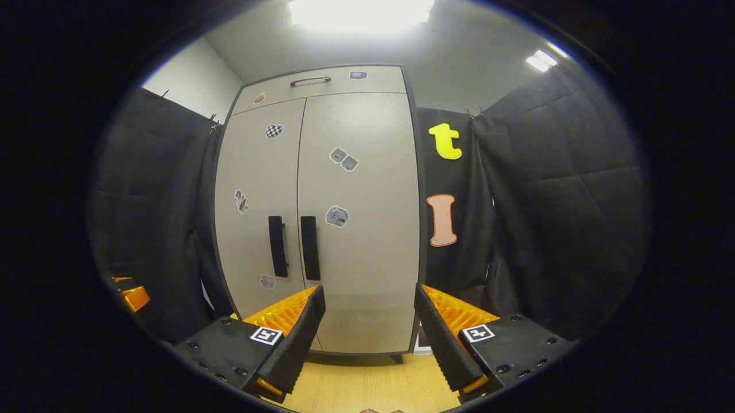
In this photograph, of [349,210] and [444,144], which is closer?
[349,210]

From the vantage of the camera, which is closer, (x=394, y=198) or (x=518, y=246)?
(x=394, y=198)

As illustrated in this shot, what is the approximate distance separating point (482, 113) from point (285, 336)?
53.49 inches

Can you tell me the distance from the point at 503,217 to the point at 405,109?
85.6 cm

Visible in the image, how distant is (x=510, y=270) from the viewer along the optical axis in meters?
0.742

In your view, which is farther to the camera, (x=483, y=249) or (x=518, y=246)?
(x=483, y=249)

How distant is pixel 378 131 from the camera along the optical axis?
37.2 cm

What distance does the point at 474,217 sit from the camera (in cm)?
95.8

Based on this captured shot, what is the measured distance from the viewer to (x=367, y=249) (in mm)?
370

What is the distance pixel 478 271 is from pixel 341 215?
975 millimetres

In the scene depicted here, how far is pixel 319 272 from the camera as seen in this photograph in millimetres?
356

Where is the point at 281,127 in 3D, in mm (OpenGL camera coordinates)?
(-216, 232, -370)

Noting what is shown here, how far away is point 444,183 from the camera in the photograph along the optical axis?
38.32 inches

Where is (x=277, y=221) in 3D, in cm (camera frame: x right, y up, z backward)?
(-18.7, -2.6, -33.9)

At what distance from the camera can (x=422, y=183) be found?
1.199 ft

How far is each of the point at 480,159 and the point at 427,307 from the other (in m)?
1.161

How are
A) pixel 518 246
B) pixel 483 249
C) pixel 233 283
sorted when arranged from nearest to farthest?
1. pixel 233 283
2. pixel 518 246
3. pixel 483 249

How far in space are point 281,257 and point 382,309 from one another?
265 mm

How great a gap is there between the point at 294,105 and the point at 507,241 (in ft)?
3.788

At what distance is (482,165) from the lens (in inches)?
37.35

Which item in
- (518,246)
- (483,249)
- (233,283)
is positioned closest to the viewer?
(233,283)

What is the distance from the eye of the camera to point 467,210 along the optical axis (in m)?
0.978

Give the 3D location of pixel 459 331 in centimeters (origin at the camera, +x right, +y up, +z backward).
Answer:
(4.7, -7.1, -6.6)
